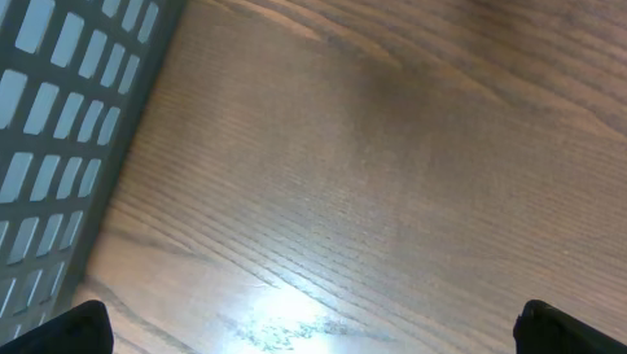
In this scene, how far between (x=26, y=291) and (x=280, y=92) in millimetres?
207

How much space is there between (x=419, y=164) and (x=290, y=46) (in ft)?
0.42

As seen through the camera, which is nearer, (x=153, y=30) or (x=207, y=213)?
(x=153, y=30)

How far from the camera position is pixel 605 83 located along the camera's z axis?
288 millimetres

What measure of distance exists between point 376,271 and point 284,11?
204 mm

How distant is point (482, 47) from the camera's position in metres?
0.30

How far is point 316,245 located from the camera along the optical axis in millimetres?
305

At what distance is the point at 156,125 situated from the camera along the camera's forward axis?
0.32 metres

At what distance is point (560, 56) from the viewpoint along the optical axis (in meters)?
0.29

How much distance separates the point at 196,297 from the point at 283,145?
0.13m

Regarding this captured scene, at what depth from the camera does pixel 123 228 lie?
12.70 inches

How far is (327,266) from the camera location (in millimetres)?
303

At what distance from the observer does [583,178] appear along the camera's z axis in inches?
11.26

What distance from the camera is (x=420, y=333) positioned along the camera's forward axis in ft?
0.96

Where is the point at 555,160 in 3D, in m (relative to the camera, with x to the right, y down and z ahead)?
(0.166, -0.012, 0.289)

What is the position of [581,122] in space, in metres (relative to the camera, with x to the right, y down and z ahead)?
(0.183, -0.037, 0.288)

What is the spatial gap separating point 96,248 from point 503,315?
303 mm

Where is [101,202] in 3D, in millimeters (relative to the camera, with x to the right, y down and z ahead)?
(-156, 19, 307)

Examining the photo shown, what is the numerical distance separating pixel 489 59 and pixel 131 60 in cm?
24.3

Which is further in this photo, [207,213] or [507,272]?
[207,213]
